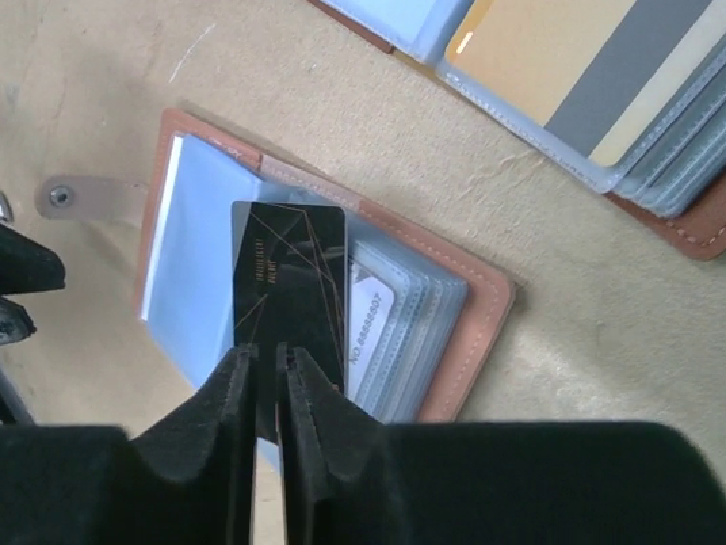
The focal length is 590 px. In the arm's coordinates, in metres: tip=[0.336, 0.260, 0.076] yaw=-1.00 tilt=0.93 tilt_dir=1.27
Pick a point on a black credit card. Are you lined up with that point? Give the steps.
Black credit card: at (291, 266)
Where the gripper would land, going straight down: (348, 302)
Gap right in the image ≈ -0.020 m
Gap up in the image ≈ 0.008 m
Image right, in the arm's axes = (cos(yaw), sin(yaw)) = (cos(-1.00), sin(-1.00)) = (0.540, -0.841)
Image up, in the arm's axes = (-sin(yaw), cos(yaw)) = (0.841, 0.540)
Move = gap right · image right + gap up · image up = -0.020 · (0.540, -0.841) + 0.008 · (0.841, 0.540) = (-0.004, 0.021) m
New position = tip + move = (0.336, 0.260) + (-0.004, 0.021) = (0.332, 0.281) m
Distance to move = √((-0.004)² + 0.021²) = 0.021 m
Lined up (within 0.02 m)? 0.021 ≥ 0.02, so no
